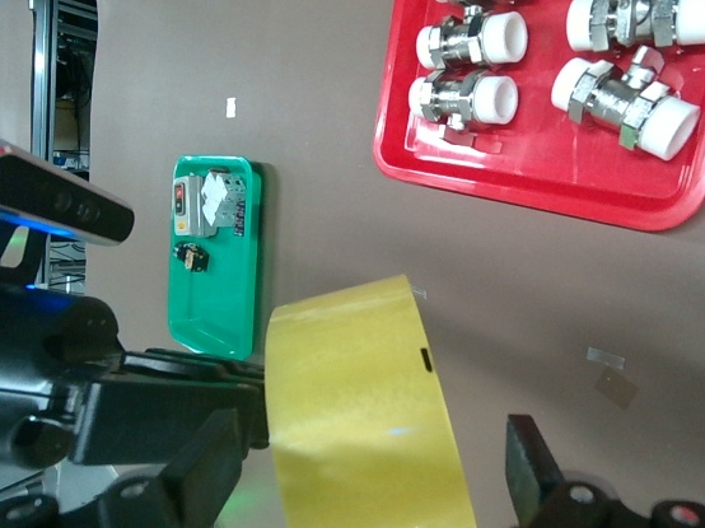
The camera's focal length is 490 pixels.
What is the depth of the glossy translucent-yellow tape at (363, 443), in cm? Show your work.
Actual size ≈ 5.1 cm
Edges: (274, 454), (445, 412)
Size in pixels = √((445 - 274)² + (454 - 412)²) = 176 px
Depth = focal length · actual size / size in pixels = 490 · 5.1 / 176 = 14.2 cm
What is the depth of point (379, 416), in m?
0.140
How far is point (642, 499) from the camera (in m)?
0.395
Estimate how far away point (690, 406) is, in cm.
37.1
